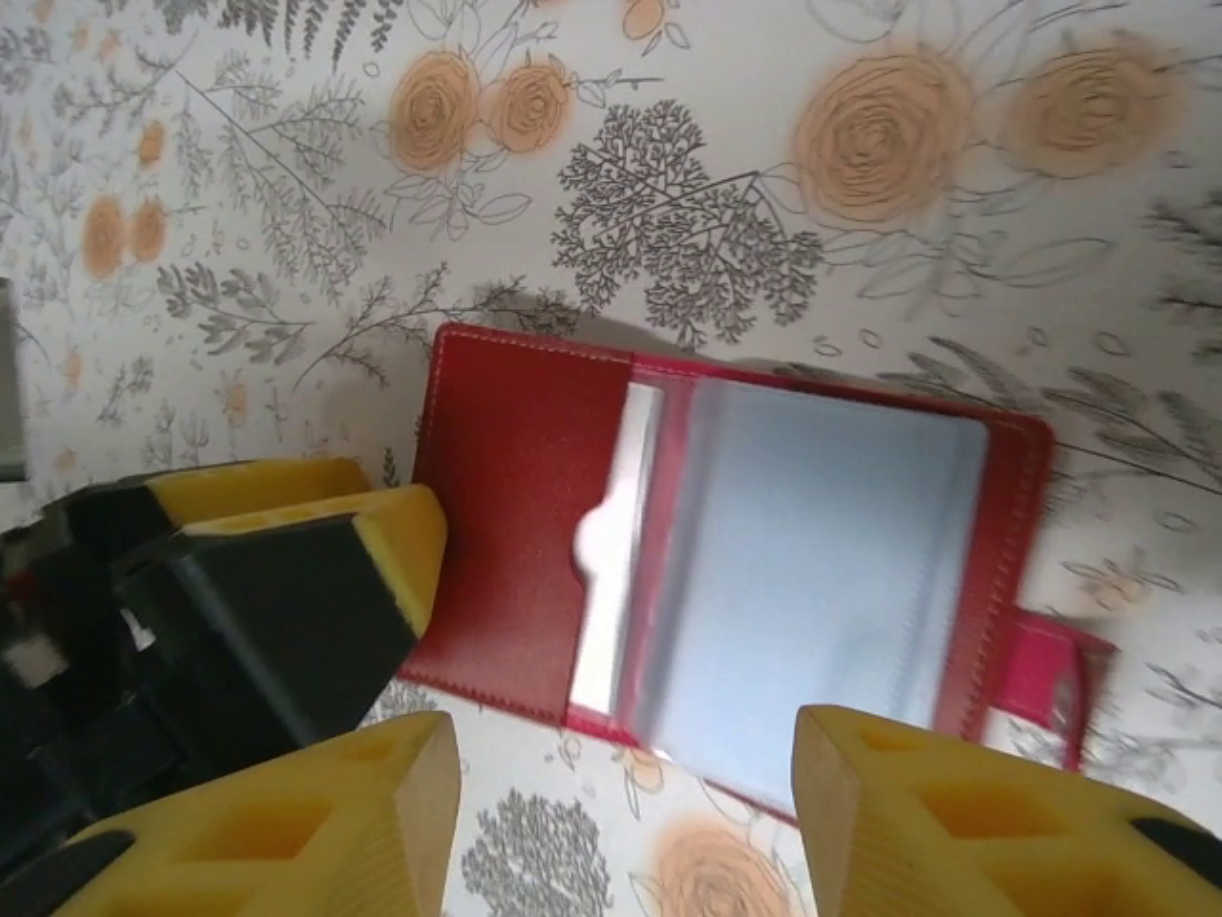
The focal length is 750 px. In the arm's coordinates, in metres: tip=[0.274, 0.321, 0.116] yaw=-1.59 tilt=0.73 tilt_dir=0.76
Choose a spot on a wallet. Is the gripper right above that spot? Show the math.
Wallet: at (825, 553)
Spot straight below the gripper: (841, 626)
Offset right in the picture ≈ -0.003 m
Offset up in the picture ≈ 0.017 m
Picture right, in the arm's axes = (cos(yaw), sin(yaw)) = (cos(-1.59), sin(-1.59)) = (-0.019, -1.000)
Picture up, in the arm's axes = (-sin(yaw), cos(yaw)) = (1.000, -0.019)
Move = offset right × picture right + offset up × picture up = -0.003 × (-0.019, -1.000) + 0.017 × (1.000, -0.019) = (0.017, 0.003) m
New position = tip + move = (0.274, 0.321) + (0.017, 0.003) = (0.291, 0.324) m
Distance to move = √(0.017² + 0.003²) = 0.017 m
Lined up (within 0.02 m)? 0.017 < 0.02, so yes
